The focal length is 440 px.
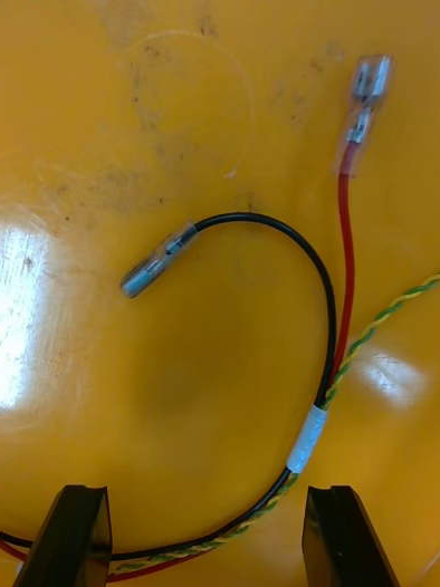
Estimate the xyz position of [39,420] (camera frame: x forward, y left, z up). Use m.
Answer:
(0.116, 0.048, -0.034)

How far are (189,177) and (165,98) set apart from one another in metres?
0.016

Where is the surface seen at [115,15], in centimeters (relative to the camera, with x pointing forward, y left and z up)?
(8.0, 1.9, 5.2)

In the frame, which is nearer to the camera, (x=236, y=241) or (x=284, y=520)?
(x=236, y=241)

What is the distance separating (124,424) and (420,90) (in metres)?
0.105

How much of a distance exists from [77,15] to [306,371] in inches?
3.68

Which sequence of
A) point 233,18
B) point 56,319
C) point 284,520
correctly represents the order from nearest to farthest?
1. point 233,18
2. point 56,319
3. point 284,520

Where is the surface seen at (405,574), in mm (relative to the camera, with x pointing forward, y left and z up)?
(151, -63, -95)

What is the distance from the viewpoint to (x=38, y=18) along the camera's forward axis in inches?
3.11

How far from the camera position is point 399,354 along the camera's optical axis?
0.114 metres

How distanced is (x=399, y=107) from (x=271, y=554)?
0.134m

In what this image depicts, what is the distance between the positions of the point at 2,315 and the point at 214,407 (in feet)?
0.190

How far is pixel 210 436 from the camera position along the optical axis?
4.78 inches

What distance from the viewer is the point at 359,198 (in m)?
0.097

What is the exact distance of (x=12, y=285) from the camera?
100 mm

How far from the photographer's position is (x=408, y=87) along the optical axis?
0.289 feet

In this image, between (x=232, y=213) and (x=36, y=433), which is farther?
(x=36, y=433)

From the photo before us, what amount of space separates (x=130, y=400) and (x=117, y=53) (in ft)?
0.264

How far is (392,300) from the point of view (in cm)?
10.8

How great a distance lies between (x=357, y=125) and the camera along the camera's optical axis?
0.296 ft

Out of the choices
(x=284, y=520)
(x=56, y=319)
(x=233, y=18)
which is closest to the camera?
(x=233, y=18)

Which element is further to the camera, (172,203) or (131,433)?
(131,433)

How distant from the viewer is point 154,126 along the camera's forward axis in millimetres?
88
